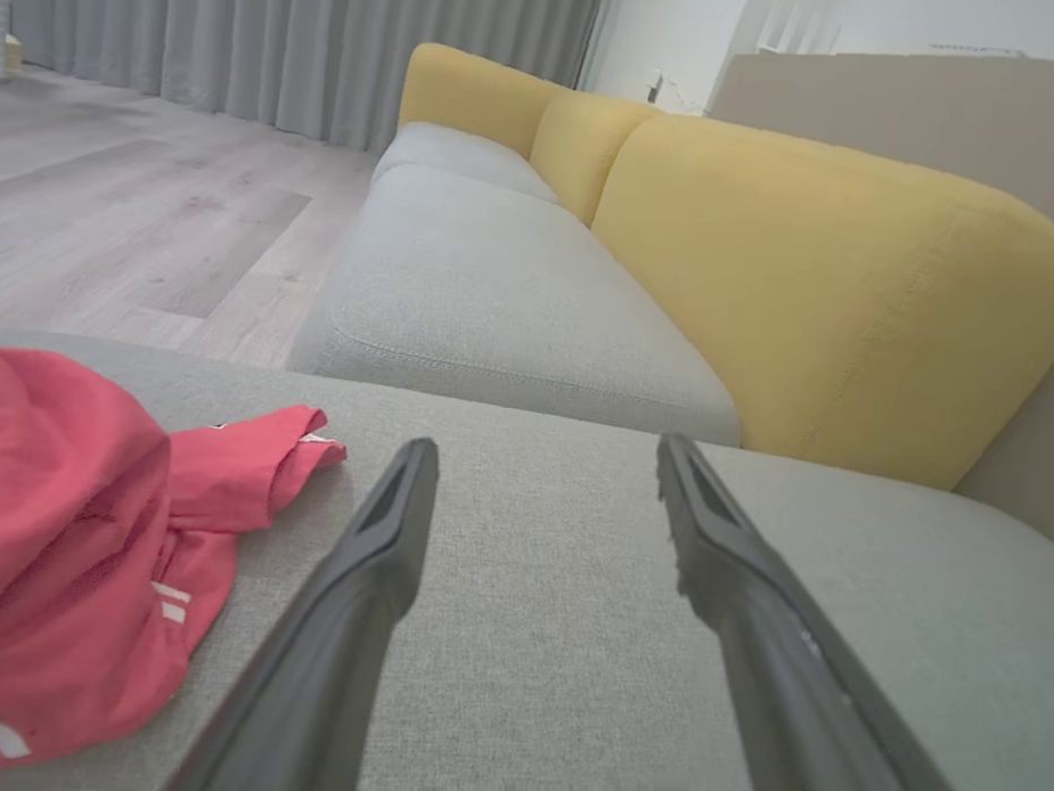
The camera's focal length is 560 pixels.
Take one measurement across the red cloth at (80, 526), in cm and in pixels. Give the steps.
Real span ≈ 12.9 cm
Opposite edges: (80, 366), (80, 747)
Apparent span = 747 − 366 = 381 px
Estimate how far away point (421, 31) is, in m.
3.131
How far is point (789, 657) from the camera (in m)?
0.063
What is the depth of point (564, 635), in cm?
27.0
